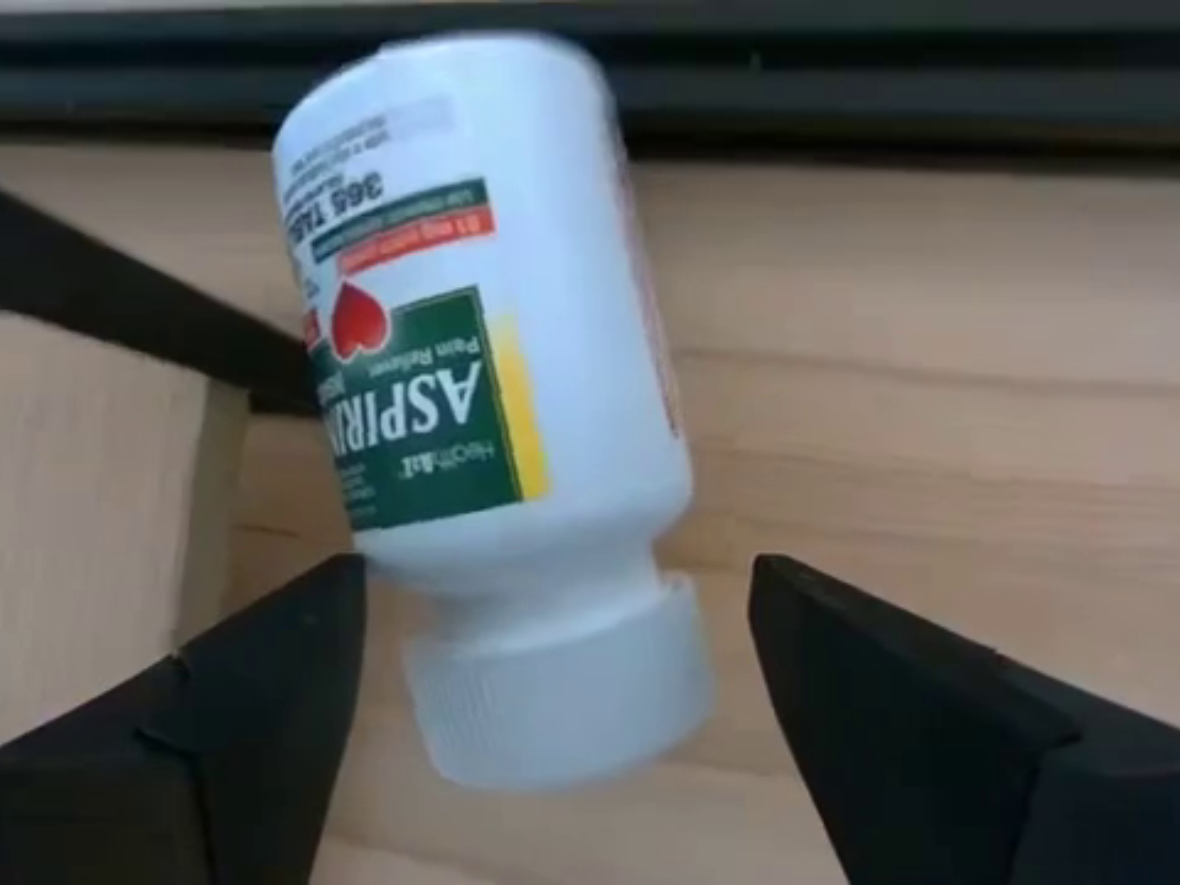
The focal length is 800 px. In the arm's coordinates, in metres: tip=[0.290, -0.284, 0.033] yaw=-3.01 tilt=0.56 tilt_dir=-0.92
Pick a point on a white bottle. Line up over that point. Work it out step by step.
White bottle: pixel (485, 333)
Spot straight below the gripper: (570, 585)
Error right in the image ≈ -0.005 m
Error up in the image ≈ 0.030 m
Image right, in the arm's axes = (cos(yaw), sin(yaw)) = (cos(-3.01), sin(-3.01)) = (-0.991, -0.131)
Image up, in the arm's axes = (-sin(yaw), cos(yaw)) = (0.131, -0.991)
Move = error right * image right + error up * image up = -0.005 * (-0.991, -0.131) + 0.030 * (0.131, -0.991) = (0.009, -0.029) m
New position = tip + move = (0.290, -0.284) + (0.009, -0.029) = (0.299, -0.313) m
Distance to move = sqrt(0.009^2 + (-0.029)^2) = 0.030 m
Lined up already (within 0.02 m)? 0.030 >= 0.02, so no
